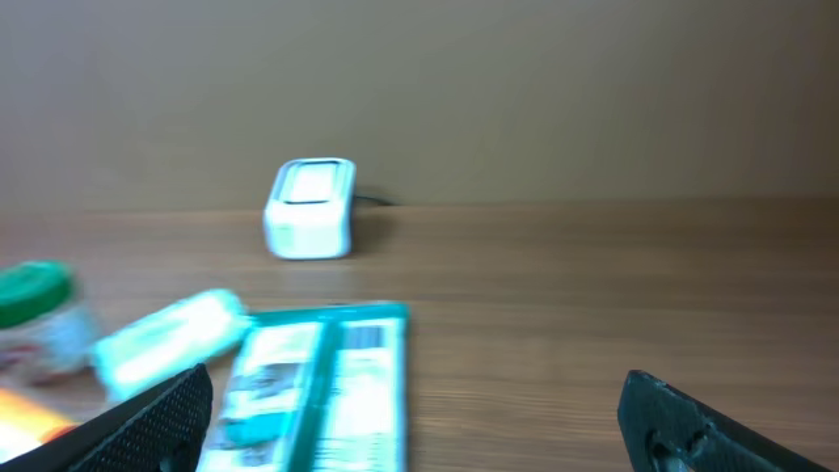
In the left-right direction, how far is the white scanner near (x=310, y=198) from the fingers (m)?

Left: 0.128 m.

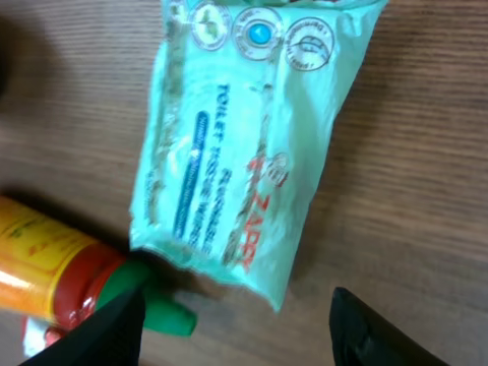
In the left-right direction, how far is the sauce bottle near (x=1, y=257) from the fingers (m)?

Left: 0.115 m.

